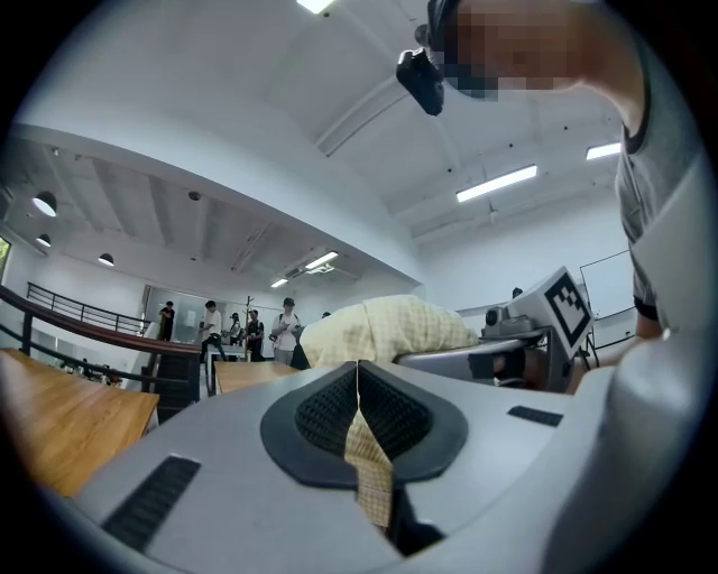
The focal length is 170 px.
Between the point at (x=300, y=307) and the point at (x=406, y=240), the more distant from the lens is the point at (x=300, y=307).
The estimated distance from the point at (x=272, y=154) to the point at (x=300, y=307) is 16.6 feet.
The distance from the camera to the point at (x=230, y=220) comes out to 9.8 feet.
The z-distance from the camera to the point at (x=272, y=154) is 4.1 feet.
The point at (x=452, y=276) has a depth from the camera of 9.7 feet.
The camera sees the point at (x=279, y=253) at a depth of 14.3 feet.
